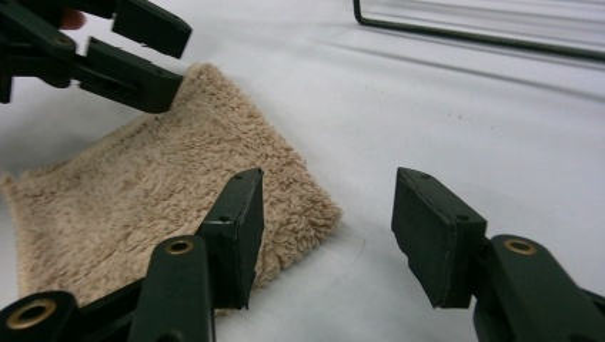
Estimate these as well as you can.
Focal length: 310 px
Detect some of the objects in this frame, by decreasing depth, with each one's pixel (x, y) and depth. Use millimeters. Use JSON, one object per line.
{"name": "black wire rack", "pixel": [528, 46], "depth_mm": 169}
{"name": "beige towel", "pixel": [89, 225], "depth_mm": 161}

